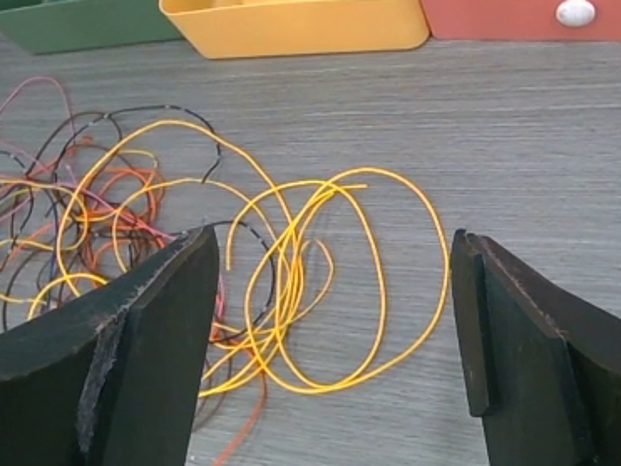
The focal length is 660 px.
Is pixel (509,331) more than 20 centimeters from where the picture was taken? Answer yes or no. No
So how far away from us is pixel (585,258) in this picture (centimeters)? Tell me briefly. The range from the camera to pixel (585,258) is 34.7 centimeters.
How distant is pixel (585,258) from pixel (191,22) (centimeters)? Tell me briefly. From pixel (191,22) to pixel (585,258) it is 29.5 centimeters.
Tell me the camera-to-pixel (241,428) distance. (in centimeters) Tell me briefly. The camera sees pixel (241,428) at a depth of 38.4 centimeters.
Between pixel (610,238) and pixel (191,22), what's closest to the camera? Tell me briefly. Measured from the camera, the closer of pixel (610,238) and pixel (191,22) is pixel (610,238).
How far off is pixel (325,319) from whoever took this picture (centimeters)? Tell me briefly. From where the picture was taken, pixel (325,319) is about 38.9 centimeters away.
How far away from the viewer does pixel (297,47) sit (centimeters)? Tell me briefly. Measured from the camera, pixel (297,47) is 45.1 centimeters away.
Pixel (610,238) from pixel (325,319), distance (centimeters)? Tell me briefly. Straight-line distance, pixel (610,238) to pixel (325,319): 16.5 centimeters.
